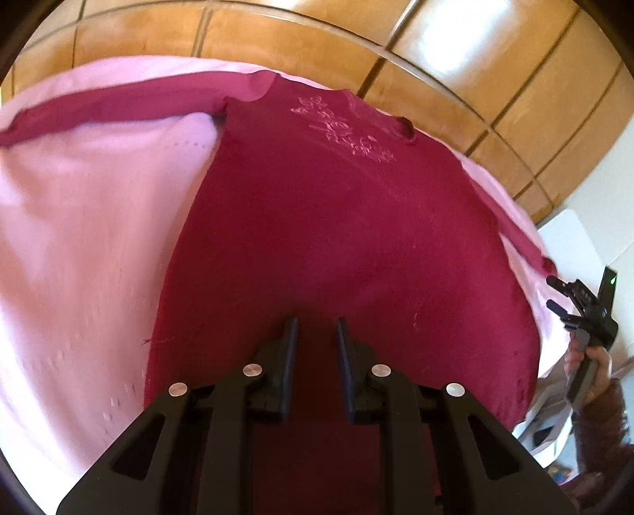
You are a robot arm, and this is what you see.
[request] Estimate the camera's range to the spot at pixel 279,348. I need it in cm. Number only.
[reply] 8.8
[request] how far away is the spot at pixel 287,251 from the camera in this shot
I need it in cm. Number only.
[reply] 13.2
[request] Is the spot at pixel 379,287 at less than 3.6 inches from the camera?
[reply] Nope.
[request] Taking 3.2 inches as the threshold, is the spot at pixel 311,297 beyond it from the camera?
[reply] Yep.
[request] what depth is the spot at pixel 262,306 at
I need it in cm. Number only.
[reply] 11.2
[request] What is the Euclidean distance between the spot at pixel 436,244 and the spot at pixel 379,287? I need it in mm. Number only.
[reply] 83
